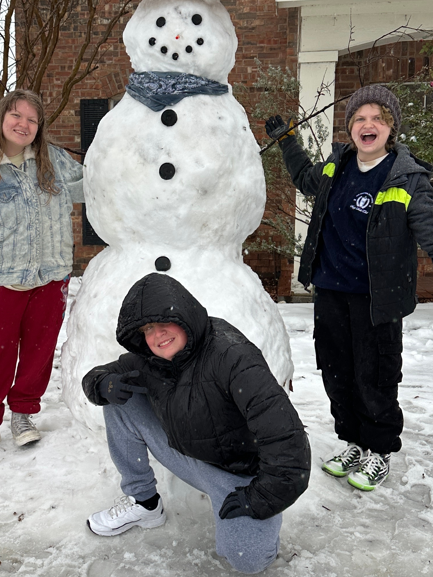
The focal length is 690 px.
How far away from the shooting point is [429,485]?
311 centimetres

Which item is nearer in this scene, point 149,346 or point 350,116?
point 149,346

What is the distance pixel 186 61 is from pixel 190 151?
405 mm

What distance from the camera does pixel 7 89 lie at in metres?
5.81

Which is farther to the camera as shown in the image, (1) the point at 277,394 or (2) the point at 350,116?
(2) the point at 350,116

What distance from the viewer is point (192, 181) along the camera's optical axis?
106 inches

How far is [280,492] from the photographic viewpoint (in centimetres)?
198

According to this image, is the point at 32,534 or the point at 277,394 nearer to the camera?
the point at 277,394

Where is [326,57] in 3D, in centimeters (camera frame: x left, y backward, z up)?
(-113, -748, 241)

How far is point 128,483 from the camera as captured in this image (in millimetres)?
2511

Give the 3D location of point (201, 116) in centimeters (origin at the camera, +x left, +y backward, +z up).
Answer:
(6, -274, 67)

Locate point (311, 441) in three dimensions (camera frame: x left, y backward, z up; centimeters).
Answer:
(-46, -344, -76)

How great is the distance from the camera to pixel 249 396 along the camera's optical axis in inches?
79.4

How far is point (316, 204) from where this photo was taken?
9.95 feet

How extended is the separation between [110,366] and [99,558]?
2.26 feet

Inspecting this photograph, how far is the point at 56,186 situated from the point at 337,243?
1.31 metres

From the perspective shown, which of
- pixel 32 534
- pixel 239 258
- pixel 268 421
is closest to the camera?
pixel 268 421

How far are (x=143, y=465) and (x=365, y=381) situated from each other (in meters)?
1.06

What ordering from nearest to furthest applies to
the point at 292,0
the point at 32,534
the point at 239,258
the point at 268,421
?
1. the point at 268,421
2. the point at 32,534
3. the point at 239,258
4. the point at 292,0

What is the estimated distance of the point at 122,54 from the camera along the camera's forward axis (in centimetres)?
830

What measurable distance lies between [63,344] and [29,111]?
1259mm

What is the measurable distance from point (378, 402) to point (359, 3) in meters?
5.48

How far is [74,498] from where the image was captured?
9.15 ft
